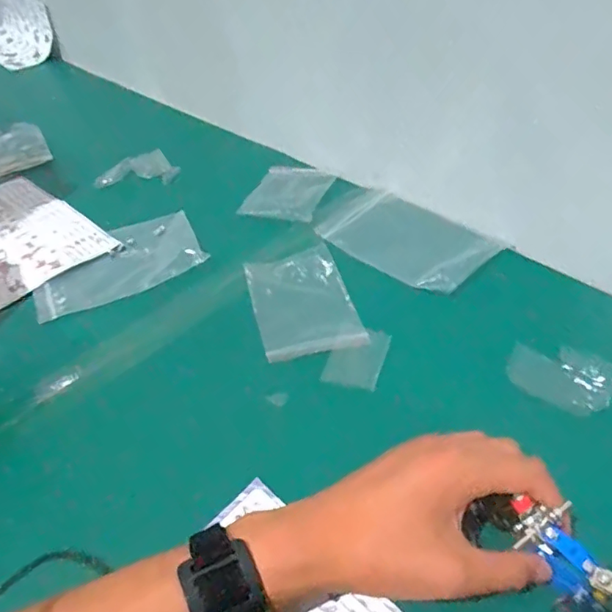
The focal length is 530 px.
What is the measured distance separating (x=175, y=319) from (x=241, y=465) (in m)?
0.148

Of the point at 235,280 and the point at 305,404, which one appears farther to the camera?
the point at 235,280

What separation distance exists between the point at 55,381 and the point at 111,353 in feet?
0.160

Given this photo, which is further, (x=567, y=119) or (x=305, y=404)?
(x=567, y=119)

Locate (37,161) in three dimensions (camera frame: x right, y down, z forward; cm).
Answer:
(-36.8, -19.9, 72.5)

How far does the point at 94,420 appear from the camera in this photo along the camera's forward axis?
41.7cm

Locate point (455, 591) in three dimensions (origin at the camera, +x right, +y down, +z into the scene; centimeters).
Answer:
(7.6, 14.6, 27.0)

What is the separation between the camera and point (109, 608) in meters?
0.251

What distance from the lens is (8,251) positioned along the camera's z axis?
1.868 feet

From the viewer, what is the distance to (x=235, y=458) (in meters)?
0.415

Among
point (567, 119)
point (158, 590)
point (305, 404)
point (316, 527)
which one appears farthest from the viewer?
point (567, 119)

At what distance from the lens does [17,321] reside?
0.481m

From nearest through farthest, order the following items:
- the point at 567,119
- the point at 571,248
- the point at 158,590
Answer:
the point at 158,590
the point at 567,119
the point at 571,248

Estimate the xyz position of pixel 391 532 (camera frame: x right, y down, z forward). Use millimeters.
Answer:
(45, 118, 276)

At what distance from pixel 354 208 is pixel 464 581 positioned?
42.6 cm

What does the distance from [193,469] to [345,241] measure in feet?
0.914

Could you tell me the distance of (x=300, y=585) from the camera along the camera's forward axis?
0.268 m

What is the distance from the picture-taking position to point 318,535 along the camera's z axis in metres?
0.280

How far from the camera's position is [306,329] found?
471 millimetres

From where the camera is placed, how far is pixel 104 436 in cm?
41.3

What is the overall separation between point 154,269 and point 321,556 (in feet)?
1.148

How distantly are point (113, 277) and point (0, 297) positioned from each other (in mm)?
105

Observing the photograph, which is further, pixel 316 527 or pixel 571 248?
pixel 571 248
